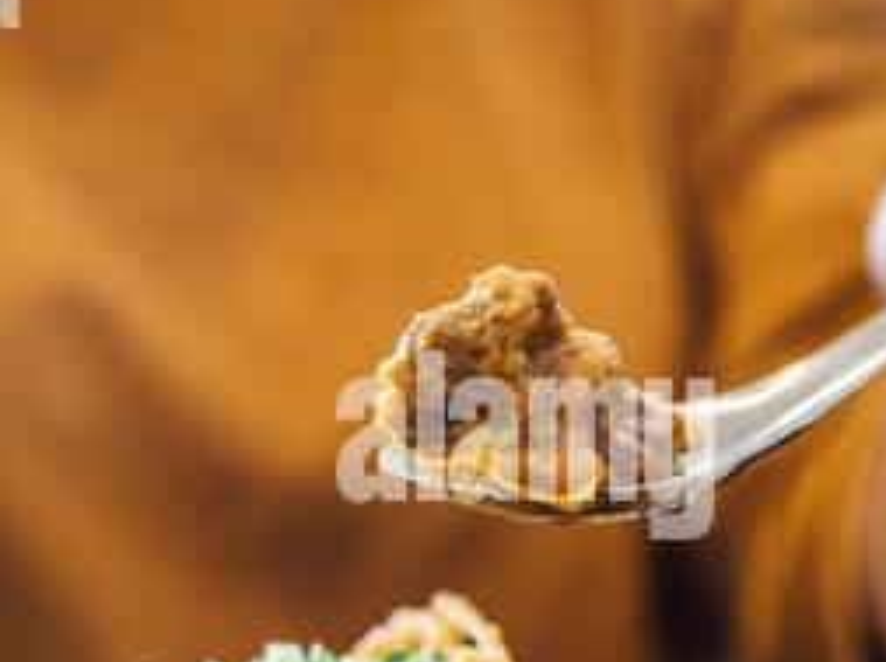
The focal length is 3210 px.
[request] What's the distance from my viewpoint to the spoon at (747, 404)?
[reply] 61.0 centimetres
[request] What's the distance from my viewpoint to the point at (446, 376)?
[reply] 57.2 centimetres
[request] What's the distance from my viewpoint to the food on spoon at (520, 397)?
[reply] 57.0 centimetres
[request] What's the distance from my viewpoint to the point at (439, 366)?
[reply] 57.3 centimetres
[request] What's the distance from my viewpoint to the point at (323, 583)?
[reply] 82.4 centimetres
